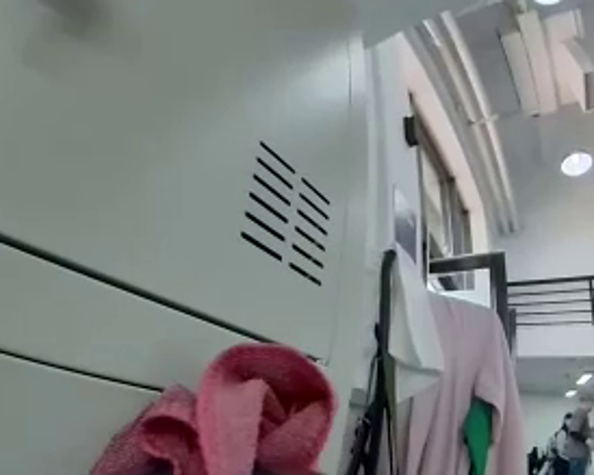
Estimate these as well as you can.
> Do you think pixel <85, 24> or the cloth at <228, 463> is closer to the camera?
The cloth at <228, 463>.
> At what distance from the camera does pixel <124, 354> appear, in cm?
~9.2 cm.
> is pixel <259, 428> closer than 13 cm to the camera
Yes.
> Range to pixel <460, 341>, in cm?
~80.5 cm.
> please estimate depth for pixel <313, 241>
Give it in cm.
~19.7 cm.
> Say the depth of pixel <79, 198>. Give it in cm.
~9.2 cm.
